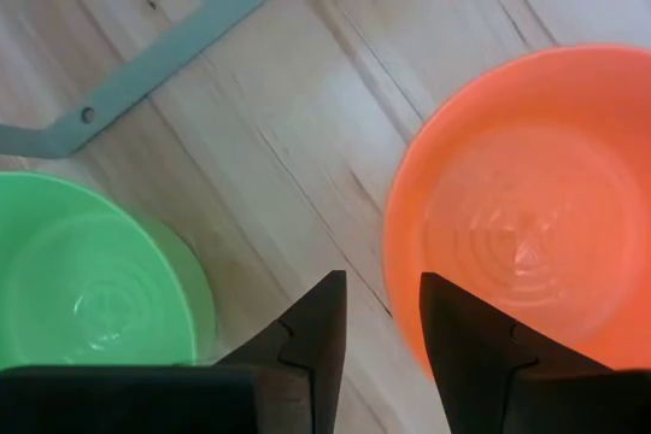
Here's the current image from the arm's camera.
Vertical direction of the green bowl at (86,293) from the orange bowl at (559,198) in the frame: down
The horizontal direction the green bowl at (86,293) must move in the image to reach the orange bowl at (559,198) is right.
